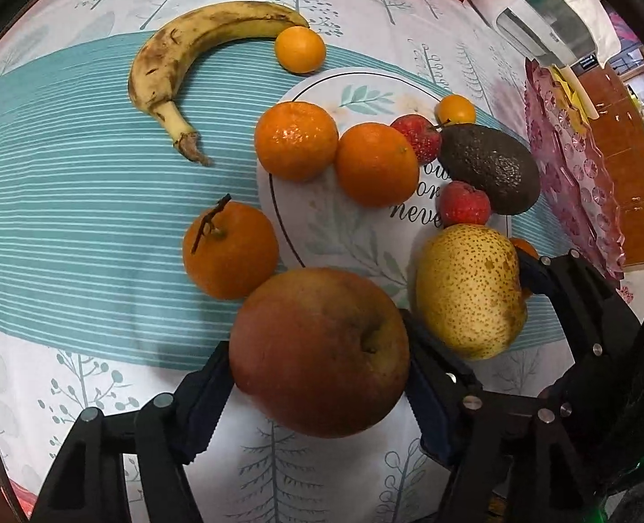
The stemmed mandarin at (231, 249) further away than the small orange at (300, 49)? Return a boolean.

False

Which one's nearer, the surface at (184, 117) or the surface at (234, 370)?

surface at (234, 370)

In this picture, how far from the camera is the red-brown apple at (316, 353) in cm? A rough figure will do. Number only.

7

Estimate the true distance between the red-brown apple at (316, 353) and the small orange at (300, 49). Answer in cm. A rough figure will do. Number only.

16

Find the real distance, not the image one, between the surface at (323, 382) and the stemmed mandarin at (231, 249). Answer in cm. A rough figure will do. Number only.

6

